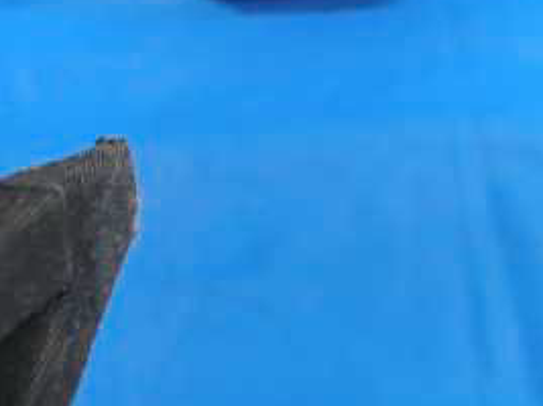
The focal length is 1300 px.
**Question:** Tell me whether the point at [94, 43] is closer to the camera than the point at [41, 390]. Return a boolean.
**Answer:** false

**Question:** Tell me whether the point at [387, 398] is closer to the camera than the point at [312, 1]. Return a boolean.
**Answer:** true

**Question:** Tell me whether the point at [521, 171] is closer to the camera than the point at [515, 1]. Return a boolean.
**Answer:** true

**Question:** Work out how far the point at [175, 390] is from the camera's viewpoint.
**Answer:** 0.512m

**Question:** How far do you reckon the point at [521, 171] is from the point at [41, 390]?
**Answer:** 0.466m

